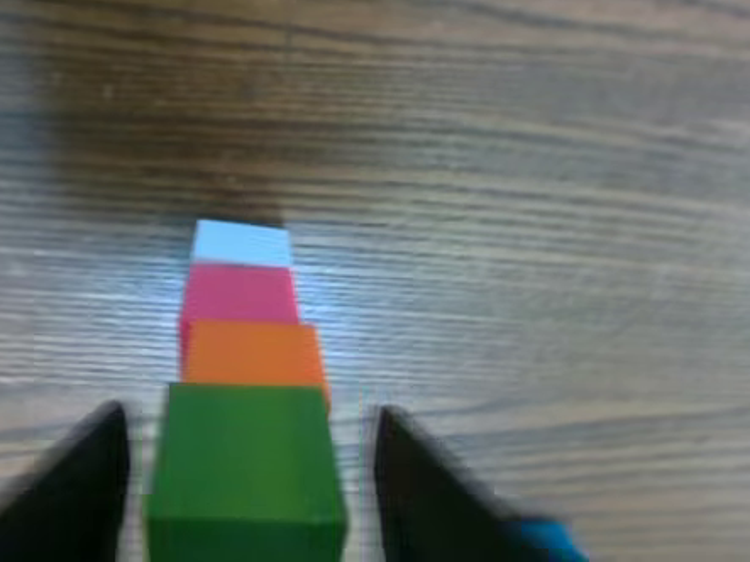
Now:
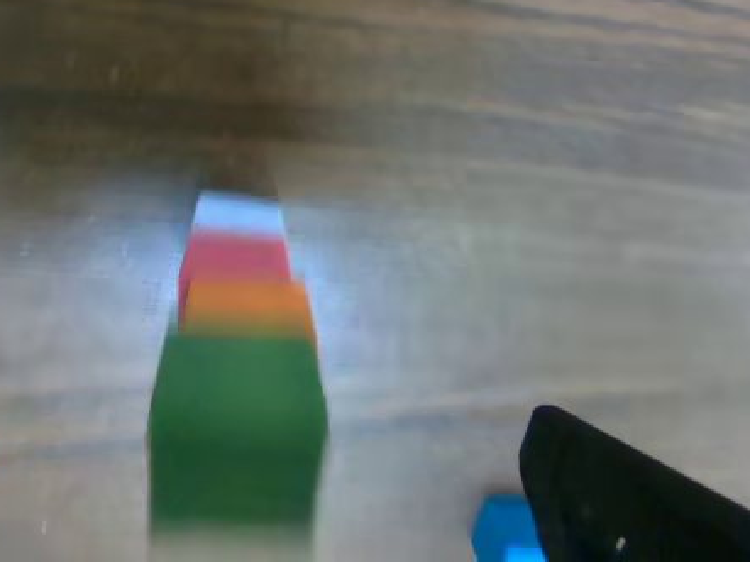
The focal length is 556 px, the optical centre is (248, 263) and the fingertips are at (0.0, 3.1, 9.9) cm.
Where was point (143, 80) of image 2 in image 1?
[137, 98]
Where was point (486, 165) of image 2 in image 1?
[505, 182]
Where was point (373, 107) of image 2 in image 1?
[383, 123]
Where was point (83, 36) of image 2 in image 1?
[72, 53]
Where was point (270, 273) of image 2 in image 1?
[275, 307]
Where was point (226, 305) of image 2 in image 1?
[230, 349]
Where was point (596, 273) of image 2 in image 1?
[619, 293]
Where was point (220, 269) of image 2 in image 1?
[223, 304]
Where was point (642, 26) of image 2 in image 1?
[672, 34]
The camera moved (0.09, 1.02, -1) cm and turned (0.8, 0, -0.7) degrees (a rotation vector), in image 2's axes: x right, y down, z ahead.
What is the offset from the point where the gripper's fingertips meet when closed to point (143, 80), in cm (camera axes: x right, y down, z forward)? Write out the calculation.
In image 1: (137, 98)
Lens distortion: small
Corrected for the turn = (137, 98) rotated by (-0.8, 0, 0.7) degrees = (139, 105)
Parallax in y = 105 - 80 = 25 px
Pixels from centre = 105 - 263 = -158 px
Depth = (focal length * move down - pixels from centre * move ahead) / parallax = (556 * 1.02 - (-158) * (-1)) / 25 = (567.12 - 158) / 25 = 409.12 / 25 = 16.4 cm
Right of the camera = (x - centre x) * depth / focal length = (143 - 248) * 16.4 / 556 = -3.1 cm
Down from the camera = (y - centre y) * depth / focal length = (80 - 263) * 16.4 / 556 = -5.4 cm
Offset = (right, down, depth) - fingertips = (-3.1, -5.4, 16.4) - (0.0, 3.1, 9.9) = (-3.1, -8.5, 6.5) cm
Would the fingertips close on that exact spot? no
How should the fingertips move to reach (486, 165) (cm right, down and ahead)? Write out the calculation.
In image 1: (505, 182)
Lens distortion: small
Corrected for the turn = (505, 182) rotated by (-0.8, 0, 0.7) degrees = (505, 193)
Parallax in y = 193 - 165 = 28 px
Pixels from centre = 193 - 263 = -70 px
Depth = (focal length * move down - pixels from centre * move ahead) / parallax = (556 * 1.02 - (-70) * (-1)) / 28 = (567.12 - 70) / 28 = 497.12 / 28 = 17.8 cm
Right of the camera = (x - centre x) * depth / focal length = (486 - 248) * 17.8 / 556 = 7.6 cm
Down from the camera = (y - centre y) * depth / focal length = (165 - 263) * 17.8 / 556 = -3.1 cm
Offset = (right, down, depth) - fingertips = (7.6, -3.1, 17.8) - (0.0, 3.1, 9.9) = (7.6, -6.2, 7.9) cm
Would the fingertips close on that exact spot? no
